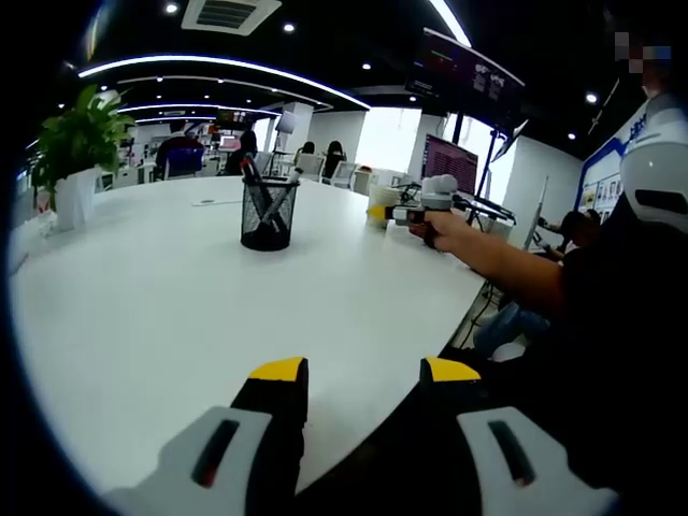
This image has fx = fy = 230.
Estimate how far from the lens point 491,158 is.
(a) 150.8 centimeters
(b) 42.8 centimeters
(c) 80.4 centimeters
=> (a)
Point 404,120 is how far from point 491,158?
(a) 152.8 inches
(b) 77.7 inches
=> (a)
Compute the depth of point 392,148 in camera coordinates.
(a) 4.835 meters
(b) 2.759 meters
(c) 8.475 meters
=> (a)
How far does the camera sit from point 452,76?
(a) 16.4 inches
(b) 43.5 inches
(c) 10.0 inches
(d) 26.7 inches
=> (d)
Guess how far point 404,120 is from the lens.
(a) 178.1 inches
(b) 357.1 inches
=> (a)
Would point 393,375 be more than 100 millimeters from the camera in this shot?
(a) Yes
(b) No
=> (a)
